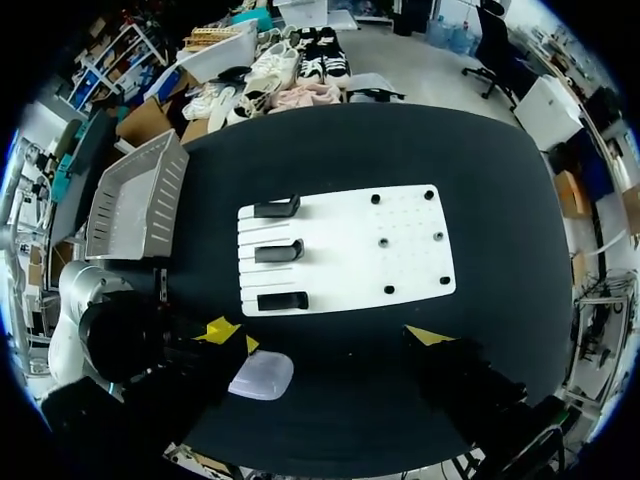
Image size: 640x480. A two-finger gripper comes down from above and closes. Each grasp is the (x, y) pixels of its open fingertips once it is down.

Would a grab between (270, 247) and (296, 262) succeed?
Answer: No

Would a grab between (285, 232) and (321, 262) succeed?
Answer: Yes

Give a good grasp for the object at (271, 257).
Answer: [[281, 239], [284, 270]]

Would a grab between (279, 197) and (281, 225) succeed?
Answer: Yes

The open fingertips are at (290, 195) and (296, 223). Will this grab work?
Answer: Yes

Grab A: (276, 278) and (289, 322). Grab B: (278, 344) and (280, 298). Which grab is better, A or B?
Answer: A

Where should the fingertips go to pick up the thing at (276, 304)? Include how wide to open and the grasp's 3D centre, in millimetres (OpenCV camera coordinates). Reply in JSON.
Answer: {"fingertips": [[285, 284], [289, 316]], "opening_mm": 42, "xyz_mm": [-48, 64, 264]}

